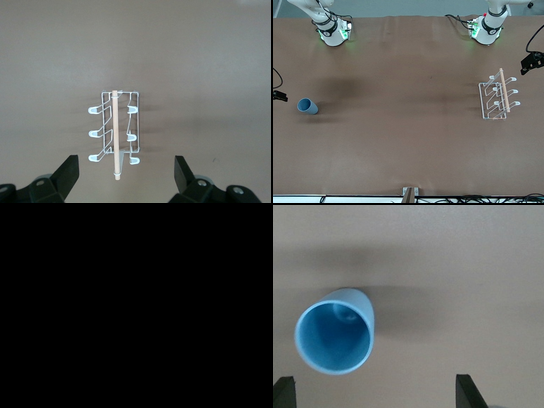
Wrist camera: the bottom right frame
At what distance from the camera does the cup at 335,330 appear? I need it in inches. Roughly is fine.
~14 inches

